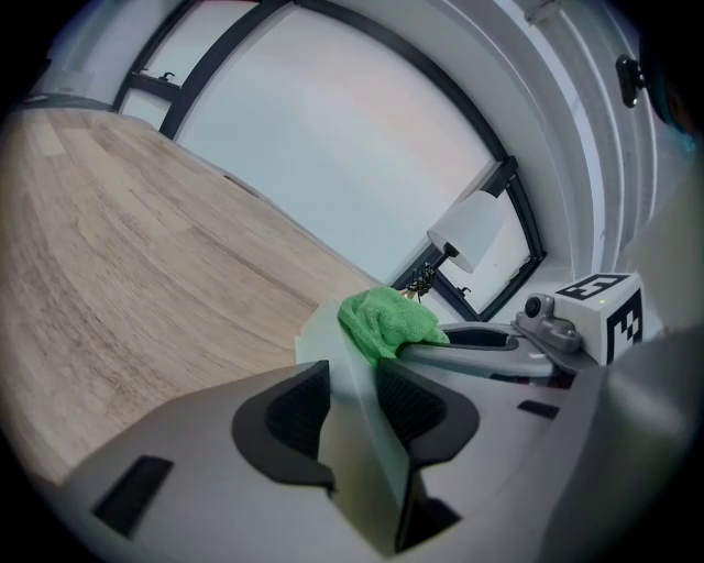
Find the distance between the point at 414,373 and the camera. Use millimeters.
86 mm

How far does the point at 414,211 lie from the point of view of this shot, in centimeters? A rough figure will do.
81 cm

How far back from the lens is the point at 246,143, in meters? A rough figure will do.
0.58 m

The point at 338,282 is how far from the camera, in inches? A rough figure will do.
13 in

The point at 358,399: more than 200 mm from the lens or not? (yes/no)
no

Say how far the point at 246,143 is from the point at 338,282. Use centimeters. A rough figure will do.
86 cm

